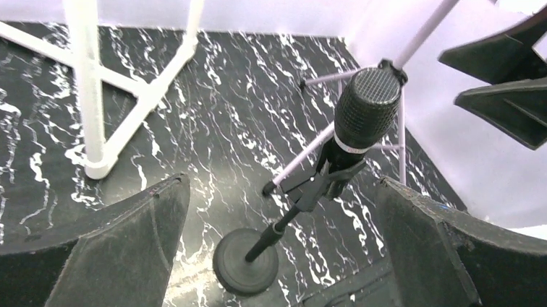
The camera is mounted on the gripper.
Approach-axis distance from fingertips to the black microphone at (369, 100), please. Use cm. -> 7 cm.
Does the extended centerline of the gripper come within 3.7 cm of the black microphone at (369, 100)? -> No.
